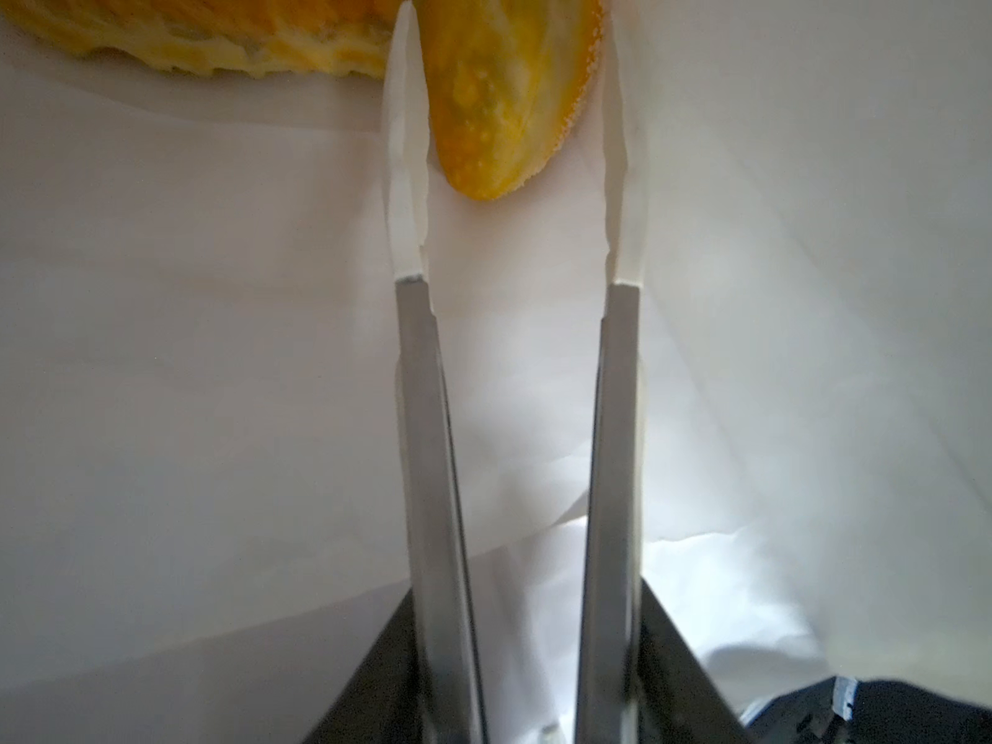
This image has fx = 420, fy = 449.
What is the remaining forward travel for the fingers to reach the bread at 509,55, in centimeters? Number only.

10.0

